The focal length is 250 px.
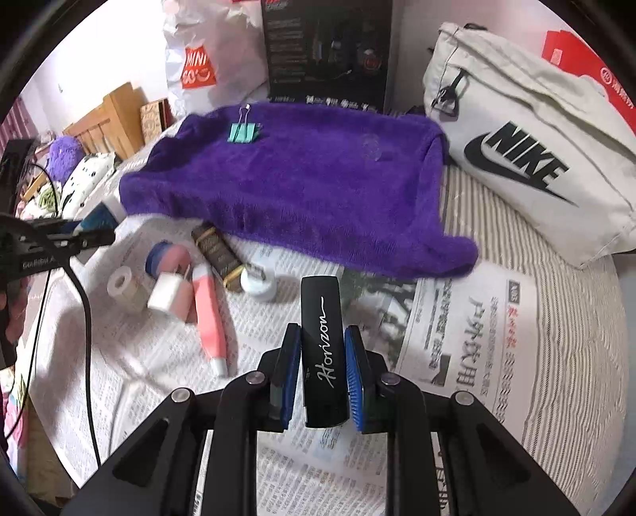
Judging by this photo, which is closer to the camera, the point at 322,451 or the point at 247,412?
the point at 247,412

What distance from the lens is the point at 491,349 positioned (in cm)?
14.0

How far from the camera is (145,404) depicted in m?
0.119

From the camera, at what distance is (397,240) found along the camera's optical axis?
0.148 metres

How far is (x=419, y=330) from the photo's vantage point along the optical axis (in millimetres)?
154

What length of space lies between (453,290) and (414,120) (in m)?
0.222

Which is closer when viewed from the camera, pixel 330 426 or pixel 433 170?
pixel 330 426

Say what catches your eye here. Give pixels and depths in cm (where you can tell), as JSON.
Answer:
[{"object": "dark tube", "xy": [218, 254], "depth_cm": 18.1}, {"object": "pink pen", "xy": [210, 317], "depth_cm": 15.1}, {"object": "white charger", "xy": [169, 293], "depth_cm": 14.7}, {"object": "white Nike bag", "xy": [528, 158]}, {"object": "tape roll", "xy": [121, 284], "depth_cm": 15.1}]

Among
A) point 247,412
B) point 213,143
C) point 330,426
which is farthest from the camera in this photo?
point 213,143

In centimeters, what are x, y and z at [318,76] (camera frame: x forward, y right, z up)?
(30.5, -0.9, 31.4)

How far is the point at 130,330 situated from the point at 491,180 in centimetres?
39.1

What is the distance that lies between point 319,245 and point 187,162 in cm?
24.5

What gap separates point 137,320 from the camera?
0.157m

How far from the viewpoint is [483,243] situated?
19.4cm

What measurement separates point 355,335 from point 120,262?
0.815 ft

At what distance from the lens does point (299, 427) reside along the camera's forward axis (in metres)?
0.121

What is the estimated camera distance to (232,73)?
0.956ft

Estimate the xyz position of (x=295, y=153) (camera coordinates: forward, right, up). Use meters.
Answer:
(0.265, -0.033, 0.138)
